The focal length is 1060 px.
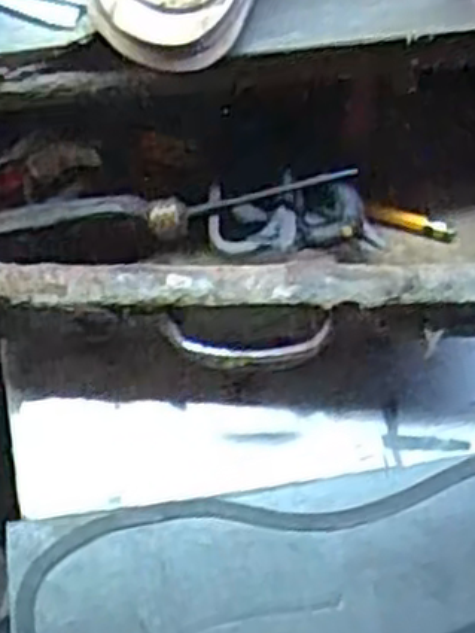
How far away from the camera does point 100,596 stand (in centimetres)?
46.1

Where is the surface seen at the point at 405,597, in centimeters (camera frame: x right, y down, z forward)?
(7.4, 12.3, 46.2)

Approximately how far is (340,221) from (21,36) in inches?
6.43

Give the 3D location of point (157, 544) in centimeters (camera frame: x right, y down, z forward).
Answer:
(-3.5, 10.0, 47.0)

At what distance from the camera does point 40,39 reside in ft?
1.37

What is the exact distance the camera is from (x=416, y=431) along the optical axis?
1.707 ft

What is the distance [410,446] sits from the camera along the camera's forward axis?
1.698 feet

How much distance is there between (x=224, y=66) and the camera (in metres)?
0.42

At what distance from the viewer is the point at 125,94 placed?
1.430ft

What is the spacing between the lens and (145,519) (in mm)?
473

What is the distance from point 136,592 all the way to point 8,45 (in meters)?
0.23

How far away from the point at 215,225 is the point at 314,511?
0.446ft

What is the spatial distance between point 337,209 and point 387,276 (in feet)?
0.16

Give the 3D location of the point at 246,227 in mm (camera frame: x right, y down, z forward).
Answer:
(4, -40, 471)

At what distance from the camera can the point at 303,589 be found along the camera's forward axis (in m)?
0.47

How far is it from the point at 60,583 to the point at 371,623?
0.445 feet

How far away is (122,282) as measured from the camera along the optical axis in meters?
0.47
